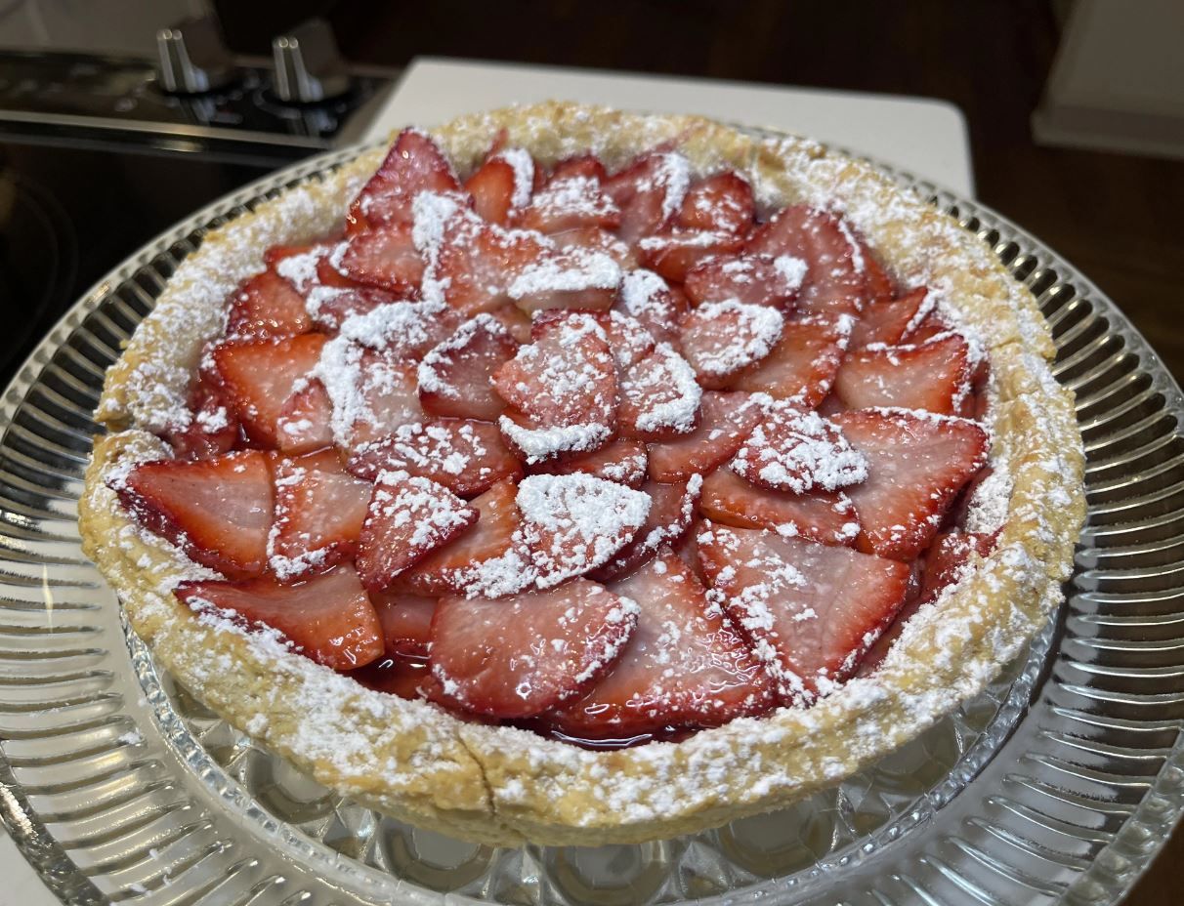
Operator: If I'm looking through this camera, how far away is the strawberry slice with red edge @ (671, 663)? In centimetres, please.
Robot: 30.6 centimetres.
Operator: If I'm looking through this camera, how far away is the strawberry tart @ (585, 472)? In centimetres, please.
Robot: 33.8 centimetres.
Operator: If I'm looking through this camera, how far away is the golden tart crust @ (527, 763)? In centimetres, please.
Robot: 28.8 centimetres.
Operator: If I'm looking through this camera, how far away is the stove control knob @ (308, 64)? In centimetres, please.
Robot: 56.2 centimetres.
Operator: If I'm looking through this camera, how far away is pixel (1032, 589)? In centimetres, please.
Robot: 31.3 centimetres.
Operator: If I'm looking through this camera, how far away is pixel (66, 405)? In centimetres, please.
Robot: 38.8 centimetres.
